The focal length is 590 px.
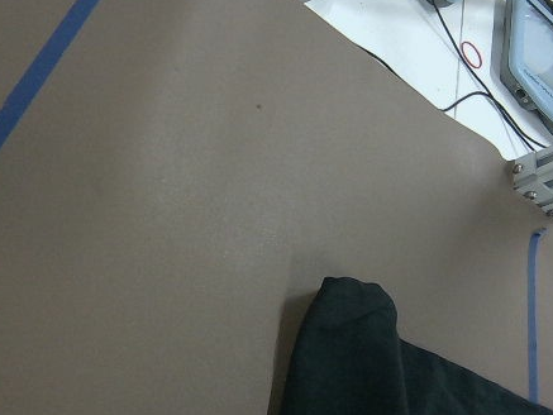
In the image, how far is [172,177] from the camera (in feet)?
1.05

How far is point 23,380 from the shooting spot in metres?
0.24

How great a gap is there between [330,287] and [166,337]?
9.7 centimetres

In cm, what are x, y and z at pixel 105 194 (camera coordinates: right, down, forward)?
(-8.6, -0.7, 29.4)

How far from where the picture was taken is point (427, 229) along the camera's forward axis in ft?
1.42

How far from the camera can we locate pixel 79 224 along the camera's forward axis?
28.1 cm

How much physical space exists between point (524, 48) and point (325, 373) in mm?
683

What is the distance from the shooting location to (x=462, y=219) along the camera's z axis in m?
0.46

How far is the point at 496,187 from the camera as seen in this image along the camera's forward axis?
19.91 inches

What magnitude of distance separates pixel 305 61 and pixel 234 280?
7.10 inches

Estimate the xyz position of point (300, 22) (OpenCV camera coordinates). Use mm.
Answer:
(18, -138, 434)

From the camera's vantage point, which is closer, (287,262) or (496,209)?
(287,262)

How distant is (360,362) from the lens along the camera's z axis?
0.33m

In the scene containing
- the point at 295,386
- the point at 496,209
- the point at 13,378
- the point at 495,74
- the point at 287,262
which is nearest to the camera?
the point at 13,378

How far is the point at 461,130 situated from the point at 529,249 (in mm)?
116

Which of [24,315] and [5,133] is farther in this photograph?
[5,133]

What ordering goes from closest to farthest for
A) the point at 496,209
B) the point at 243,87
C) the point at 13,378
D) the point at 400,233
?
the point at 13,378, the point at 243,87, the point at 400,233, the point at 496,209

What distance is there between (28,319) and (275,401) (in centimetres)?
13.3

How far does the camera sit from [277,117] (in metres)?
0.39

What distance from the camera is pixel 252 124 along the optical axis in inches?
14.55

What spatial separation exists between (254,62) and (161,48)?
0.07 meters

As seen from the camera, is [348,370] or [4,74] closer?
[4,74]

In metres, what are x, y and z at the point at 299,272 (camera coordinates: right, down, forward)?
(0.013, 0.039, 0.352)
